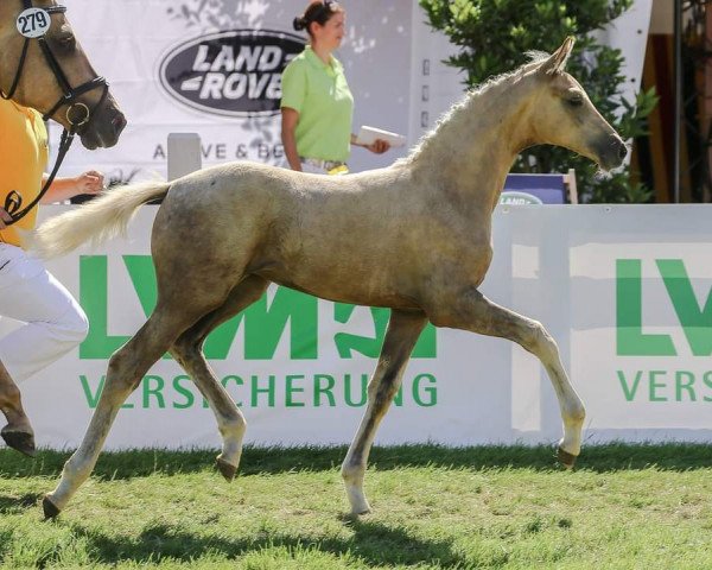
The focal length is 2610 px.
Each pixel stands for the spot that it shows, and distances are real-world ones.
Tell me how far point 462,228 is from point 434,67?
1073cm

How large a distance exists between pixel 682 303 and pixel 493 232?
1.16m

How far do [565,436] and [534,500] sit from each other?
137 centimetres

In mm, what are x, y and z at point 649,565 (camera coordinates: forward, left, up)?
(9695, -1090, -1042)

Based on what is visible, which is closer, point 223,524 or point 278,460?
point 223,524

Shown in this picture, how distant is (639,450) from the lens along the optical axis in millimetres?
14383

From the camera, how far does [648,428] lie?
14.9 metres

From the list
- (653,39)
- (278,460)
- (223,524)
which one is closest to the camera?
(223,524)

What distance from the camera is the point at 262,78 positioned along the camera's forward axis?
21937mm

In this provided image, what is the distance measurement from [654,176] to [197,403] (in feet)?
41.3

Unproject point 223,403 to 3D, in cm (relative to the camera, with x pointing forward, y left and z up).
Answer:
(1155, 59, -52)

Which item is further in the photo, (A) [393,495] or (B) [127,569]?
(A) [393,495]

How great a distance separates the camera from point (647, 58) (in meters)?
26.3

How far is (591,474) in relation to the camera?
13.3 metres

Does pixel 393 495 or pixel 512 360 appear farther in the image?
pixel 512 360

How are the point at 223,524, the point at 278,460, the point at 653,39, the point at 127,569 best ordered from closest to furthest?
the point at 127,569, the point at 223,524, the point at 278,460, the point at 653,39

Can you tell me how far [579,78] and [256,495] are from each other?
8.85 meters

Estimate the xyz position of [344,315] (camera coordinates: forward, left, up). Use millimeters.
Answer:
(14859, 64, -172)

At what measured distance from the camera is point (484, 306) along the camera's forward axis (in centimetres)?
1080

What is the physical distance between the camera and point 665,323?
1487 centimetres

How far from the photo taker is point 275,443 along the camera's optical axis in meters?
14.6

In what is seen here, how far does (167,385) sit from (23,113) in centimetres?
303

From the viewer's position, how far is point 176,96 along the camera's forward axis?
72.2ft
